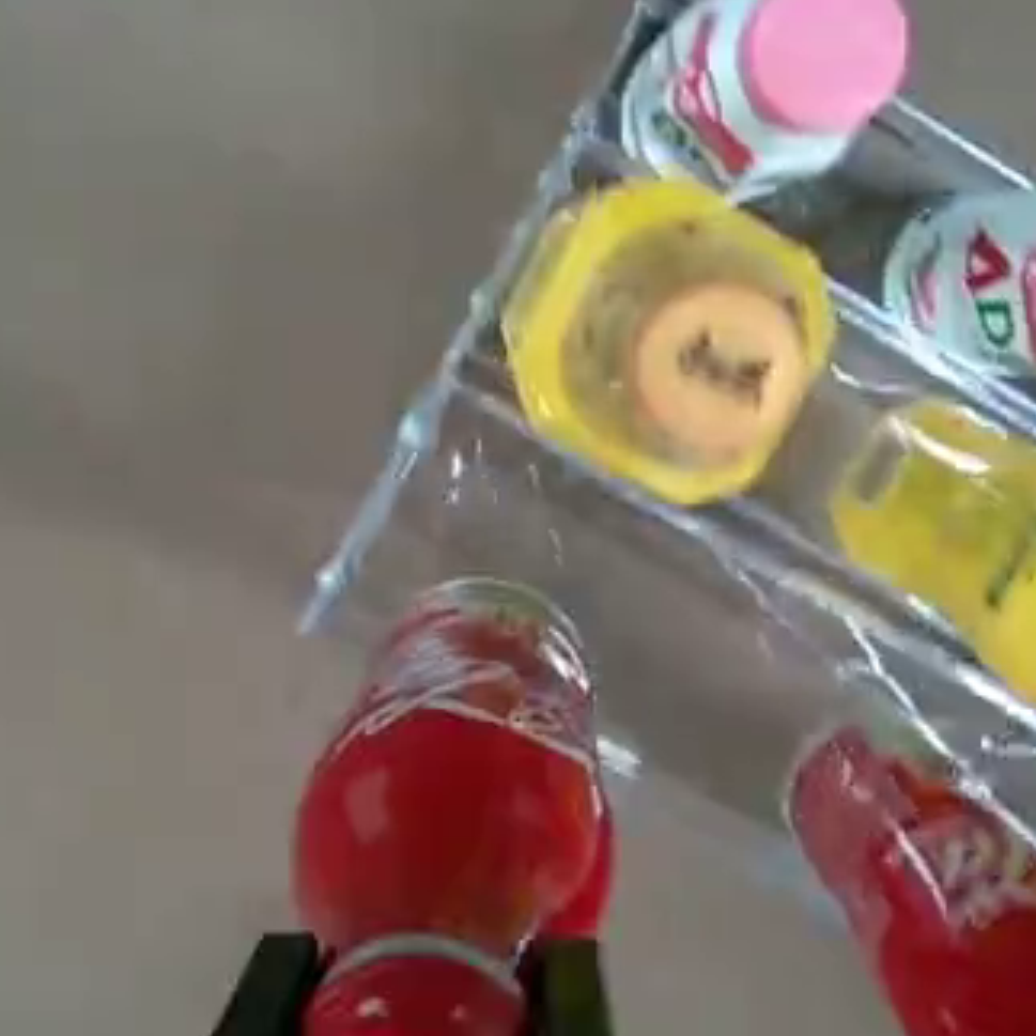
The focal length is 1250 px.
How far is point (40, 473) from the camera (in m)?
0.526
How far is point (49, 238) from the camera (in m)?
0.502
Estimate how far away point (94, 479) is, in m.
0.527
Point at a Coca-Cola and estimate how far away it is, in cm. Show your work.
Position in the image: (453, 813)
Opposite edges: (304, 916), (596, 925)
Apparent size = √((596 - 304)² + (925 - 916)²) = 292 px
True size ≈ 4.0 cm
Depth = focal length · true size / apparent size = 1250 · 4.0 / 292 = 17.1 cm
